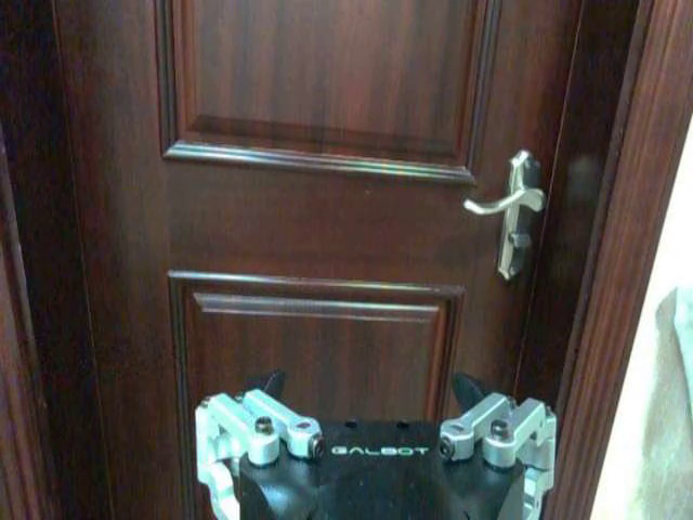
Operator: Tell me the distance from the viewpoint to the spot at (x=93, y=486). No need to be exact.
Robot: 546 millimetres.
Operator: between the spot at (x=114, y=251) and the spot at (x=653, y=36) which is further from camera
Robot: The spot at (x=114, y=251).
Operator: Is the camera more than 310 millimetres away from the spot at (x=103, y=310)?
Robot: Yes.
